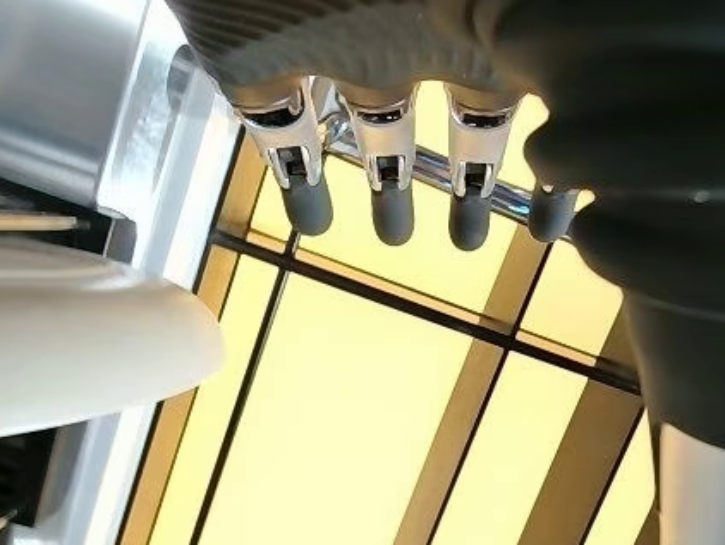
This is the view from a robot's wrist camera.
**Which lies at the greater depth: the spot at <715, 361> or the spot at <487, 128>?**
I think the spot at <487, 128>.

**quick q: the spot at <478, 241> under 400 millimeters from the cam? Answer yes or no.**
Yes

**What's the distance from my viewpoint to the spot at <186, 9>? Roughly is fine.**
Roughly 91 millimeters from the viewpoint.

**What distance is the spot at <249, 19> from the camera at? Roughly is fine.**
Roughly 88 millimeters.

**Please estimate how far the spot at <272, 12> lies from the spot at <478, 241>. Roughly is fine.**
Estimated: 116 millimeters.

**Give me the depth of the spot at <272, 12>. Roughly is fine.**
It's roughly 86 millimeters from the lens.

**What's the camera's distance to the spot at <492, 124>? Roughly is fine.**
141 millimeters or so.

